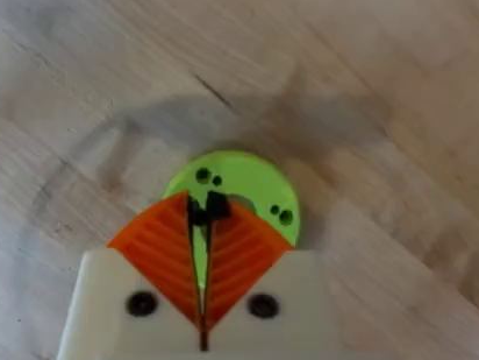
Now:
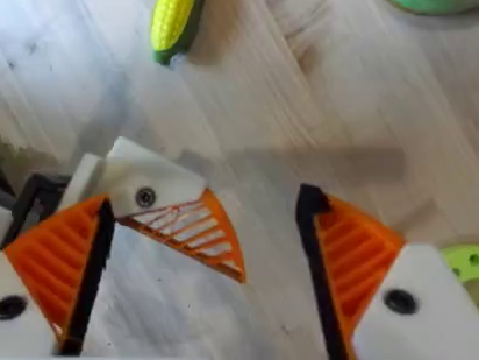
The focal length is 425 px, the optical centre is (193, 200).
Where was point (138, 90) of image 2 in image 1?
out of view
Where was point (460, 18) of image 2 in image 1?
out of view
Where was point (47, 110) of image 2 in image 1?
out of view
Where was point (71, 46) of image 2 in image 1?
out of view
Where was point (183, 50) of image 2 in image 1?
out of view
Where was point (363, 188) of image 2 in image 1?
[39, 142]
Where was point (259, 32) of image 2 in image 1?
out of view
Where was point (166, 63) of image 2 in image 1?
out of view
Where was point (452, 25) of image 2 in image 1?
out of view
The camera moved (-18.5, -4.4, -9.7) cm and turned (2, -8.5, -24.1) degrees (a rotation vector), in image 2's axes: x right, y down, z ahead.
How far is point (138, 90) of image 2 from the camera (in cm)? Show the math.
Same point in image 1: out of view, so can't triangulate
Depth ≈ 39.3 cm
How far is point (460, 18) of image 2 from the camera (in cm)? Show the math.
Same point in image 1: out of view, so can't triangulate
Depth ≈ 35.6 cm
